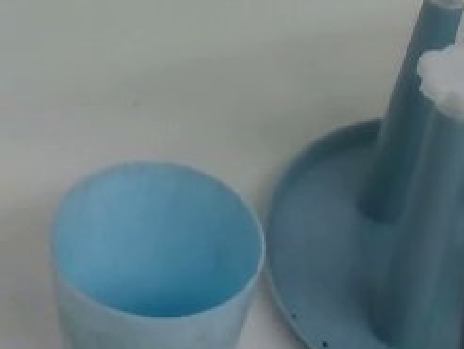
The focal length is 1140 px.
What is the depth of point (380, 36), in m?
0.669
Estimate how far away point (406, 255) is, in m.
0.473
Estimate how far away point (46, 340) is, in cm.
48.2
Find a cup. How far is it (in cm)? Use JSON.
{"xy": [155, 246], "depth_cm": 45.5}
